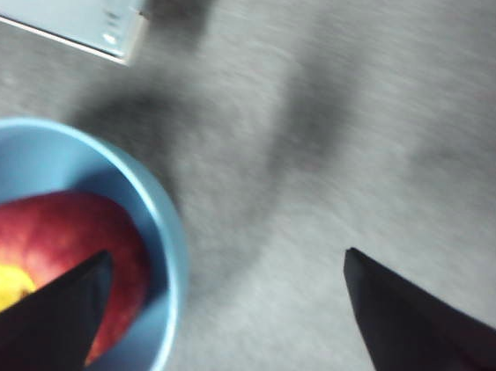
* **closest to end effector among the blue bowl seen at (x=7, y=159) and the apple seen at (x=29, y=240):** The apple.
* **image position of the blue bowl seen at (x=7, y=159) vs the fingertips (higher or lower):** Higher.
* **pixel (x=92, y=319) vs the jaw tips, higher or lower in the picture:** Lower.
